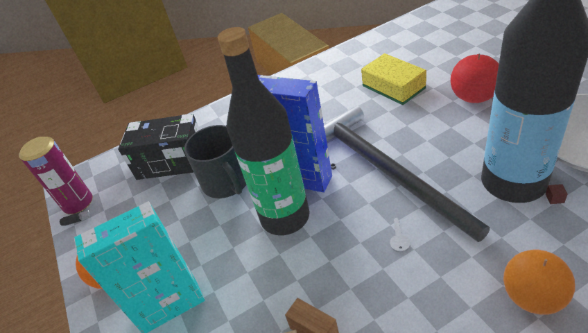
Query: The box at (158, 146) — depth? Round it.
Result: 0.75 m.
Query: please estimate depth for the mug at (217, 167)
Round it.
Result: 0.69 m.
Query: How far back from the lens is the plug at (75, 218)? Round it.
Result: 0.75 m.
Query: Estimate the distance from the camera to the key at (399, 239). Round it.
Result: 0.62 m.
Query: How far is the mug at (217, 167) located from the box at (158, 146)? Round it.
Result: 0.13 m.
